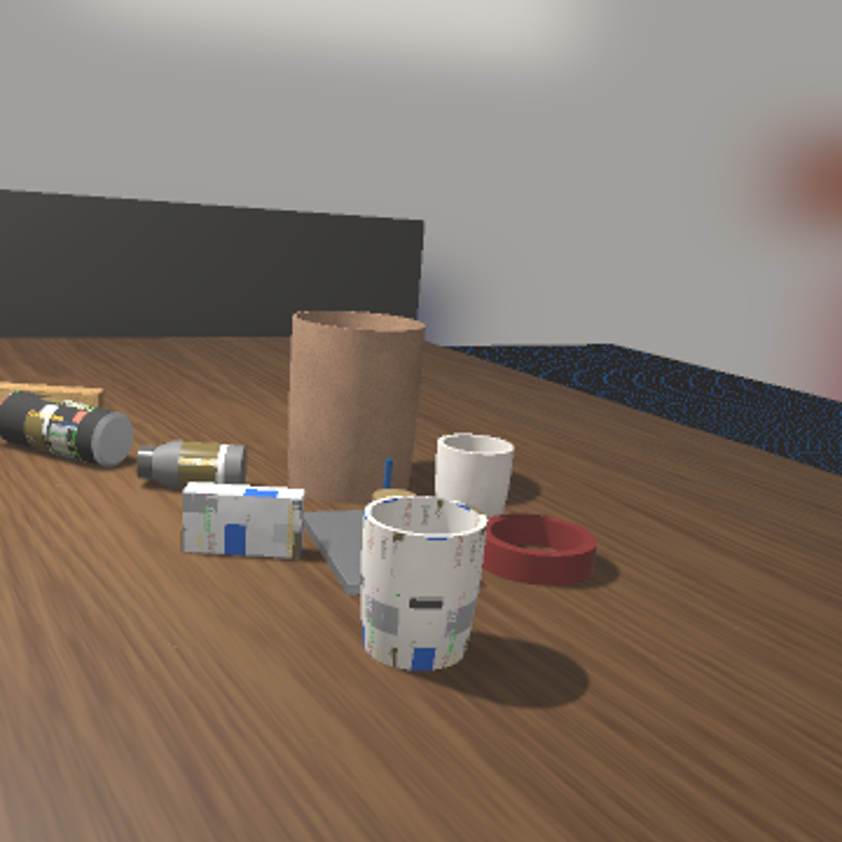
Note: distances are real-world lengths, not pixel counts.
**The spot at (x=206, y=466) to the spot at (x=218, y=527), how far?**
roughly 140 mm

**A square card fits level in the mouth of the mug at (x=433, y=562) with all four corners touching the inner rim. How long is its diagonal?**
roughly 68 mm

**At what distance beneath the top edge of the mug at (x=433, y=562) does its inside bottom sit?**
roughly 84 mm

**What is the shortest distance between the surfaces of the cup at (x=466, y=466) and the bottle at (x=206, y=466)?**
roughly 176 mm

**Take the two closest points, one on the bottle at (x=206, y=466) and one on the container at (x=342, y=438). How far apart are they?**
roughly 38 mm

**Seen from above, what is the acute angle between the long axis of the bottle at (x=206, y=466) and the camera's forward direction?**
roughly 87 deg

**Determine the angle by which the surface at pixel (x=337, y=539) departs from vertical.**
roughly 89 deg

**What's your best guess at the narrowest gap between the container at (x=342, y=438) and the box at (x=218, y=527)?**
roughly 114 mm

